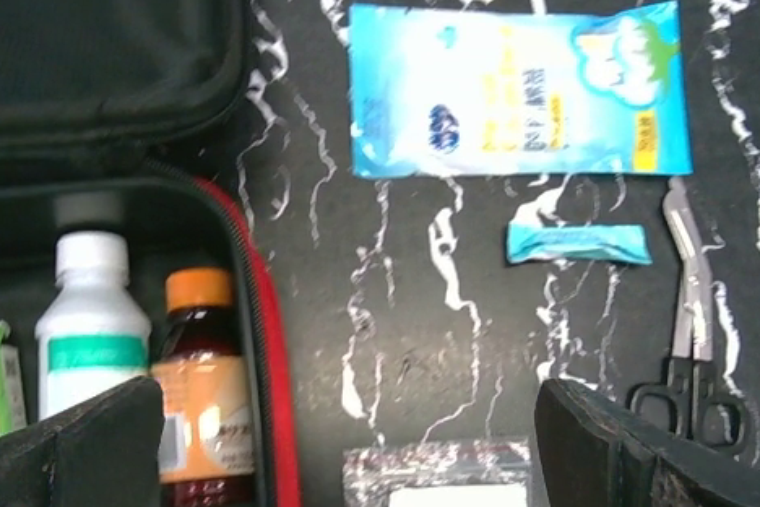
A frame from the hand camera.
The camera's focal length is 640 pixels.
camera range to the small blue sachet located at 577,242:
12.8 inches
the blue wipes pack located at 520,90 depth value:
12.9 inches
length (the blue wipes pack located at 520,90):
7.0 inches
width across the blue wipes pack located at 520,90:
3.3 inches
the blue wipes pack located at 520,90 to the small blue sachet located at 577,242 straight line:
3.3 inches
